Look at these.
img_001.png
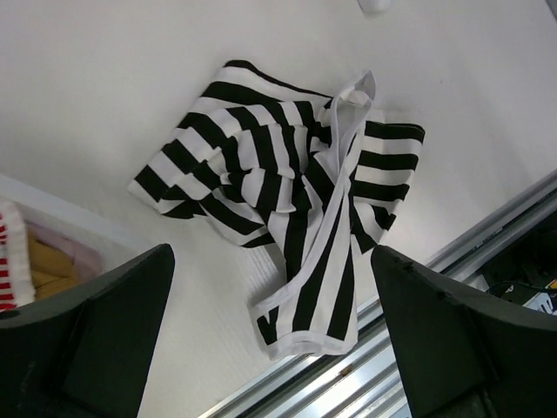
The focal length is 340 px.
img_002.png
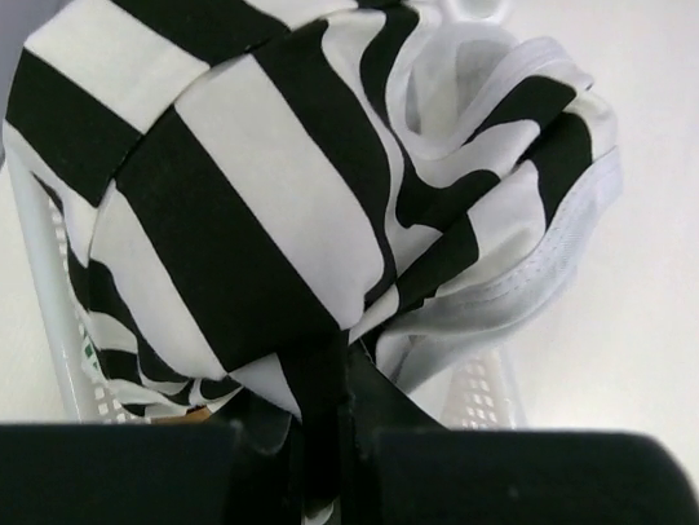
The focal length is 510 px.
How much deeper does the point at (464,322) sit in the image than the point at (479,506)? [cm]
My estimate is 11.9 cm.
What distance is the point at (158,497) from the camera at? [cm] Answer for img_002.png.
The point at (158,497) sits about 3.0 cm away.
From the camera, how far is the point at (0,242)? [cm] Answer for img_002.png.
Maybe 40.0 cm.
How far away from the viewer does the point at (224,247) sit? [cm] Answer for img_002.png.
Approximately 10.5 cm.
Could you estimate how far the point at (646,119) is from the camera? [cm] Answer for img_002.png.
That's 44.7 cm.
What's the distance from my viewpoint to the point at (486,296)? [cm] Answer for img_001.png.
Around 9.1 cm.
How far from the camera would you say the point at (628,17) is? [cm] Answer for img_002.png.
Around 45.6 cm.
